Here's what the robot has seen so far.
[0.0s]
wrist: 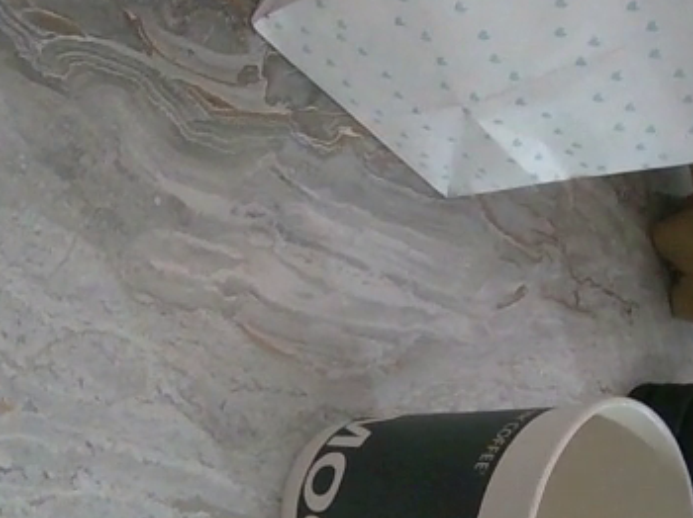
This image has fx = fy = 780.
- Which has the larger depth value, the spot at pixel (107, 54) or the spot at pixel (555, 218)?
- the spot at pixel (555, 218)
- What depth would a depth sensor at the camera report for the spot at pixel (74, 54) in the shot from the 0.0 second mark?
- 22.8 cm
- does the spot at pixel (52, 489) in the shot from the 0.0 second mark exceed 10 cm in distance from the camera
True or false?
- true
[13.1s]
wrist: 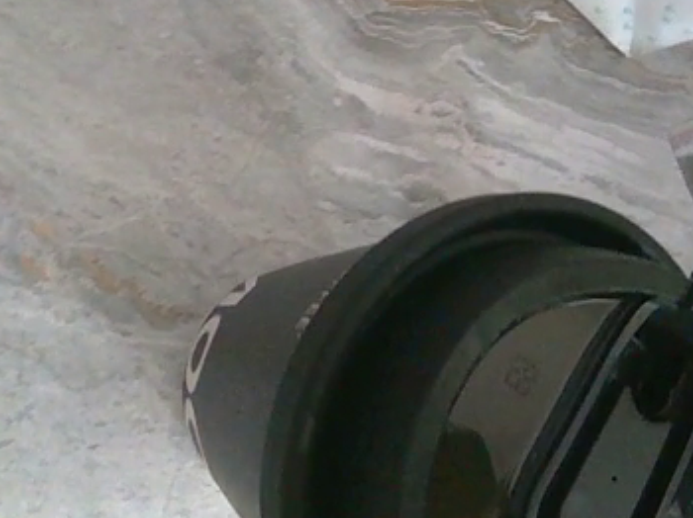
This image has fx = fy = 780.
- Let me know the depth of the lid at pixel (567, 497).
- 12.3 cm
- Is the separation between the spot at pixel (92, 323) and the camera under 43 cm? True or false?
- true
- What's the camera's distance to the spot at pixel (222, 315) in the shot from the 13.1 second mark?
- 19.5 cm
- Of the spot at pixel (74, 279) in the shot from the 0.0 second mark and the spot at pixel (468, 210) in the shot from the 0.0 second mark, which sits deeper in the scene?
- the spot at pixel (468, 210) in the shot from the 0.0 second mark
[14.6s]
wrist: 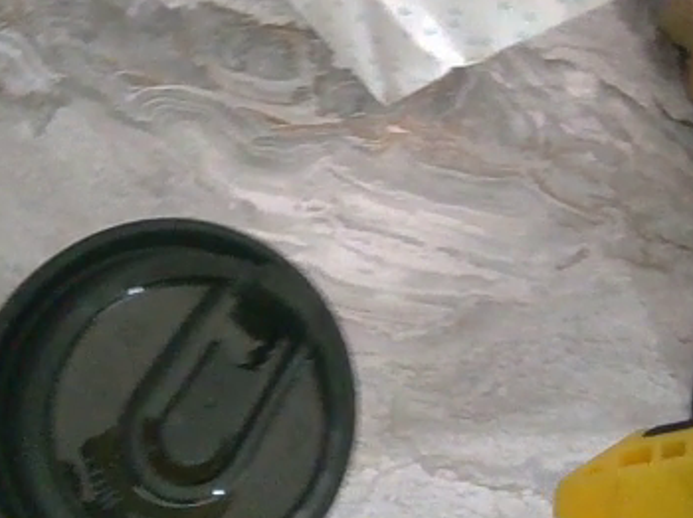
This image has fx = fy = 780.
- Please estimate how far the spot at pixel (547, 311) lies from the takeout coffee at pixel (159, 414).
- 25.2 cm
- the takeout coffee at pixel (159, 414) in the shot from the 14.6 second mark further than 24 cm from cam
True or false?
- false
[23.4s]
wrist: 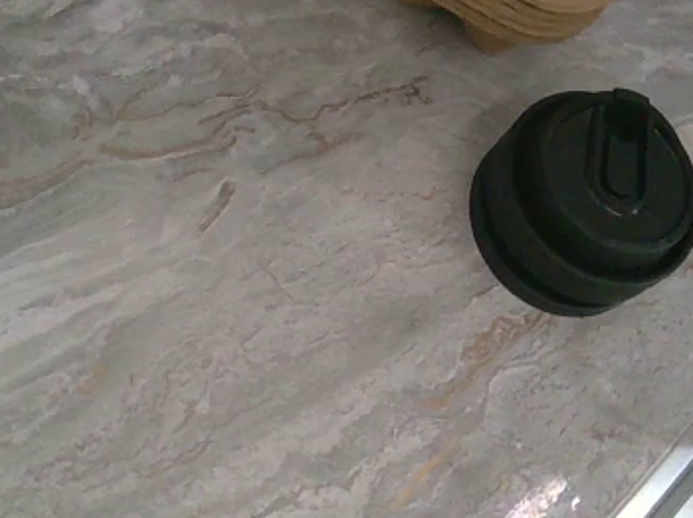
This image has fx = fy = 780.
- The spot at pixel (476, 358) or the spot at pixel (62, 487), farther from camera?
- the spot at pixel (476, 358)
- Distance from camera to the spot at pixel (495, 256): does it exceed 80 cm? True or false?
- false
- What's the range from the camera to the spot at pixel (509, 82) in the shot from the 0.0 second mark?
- 24.0 cm
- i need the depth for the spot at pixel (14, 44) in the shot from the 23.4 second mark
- 31.0 cm
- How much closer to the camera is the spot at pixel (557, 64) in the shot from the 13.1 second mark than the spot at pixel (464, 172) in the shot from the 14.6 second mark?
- 9.6 cm
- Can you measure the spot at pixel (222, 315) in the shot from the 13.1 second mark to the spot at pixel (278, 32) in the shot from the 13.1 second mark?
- 8.2 cm
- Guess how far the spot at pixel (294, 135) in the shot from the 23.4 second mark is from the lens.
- 32.6 cm
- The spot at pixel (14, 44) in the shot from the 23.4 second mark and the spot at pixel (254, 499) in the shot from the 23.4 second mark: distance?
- 19.8 cm
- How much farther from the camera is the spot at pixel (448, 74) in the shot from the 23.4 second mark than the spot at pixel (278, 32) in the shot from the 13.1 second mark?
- 13.5 cm
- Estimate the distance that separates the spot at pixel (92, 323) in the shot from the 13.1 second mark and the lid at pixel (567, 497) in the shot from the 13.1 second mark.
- 12.6 cm
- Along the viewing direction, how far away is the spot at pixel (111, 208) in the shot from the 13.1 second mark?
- 20.0 cm
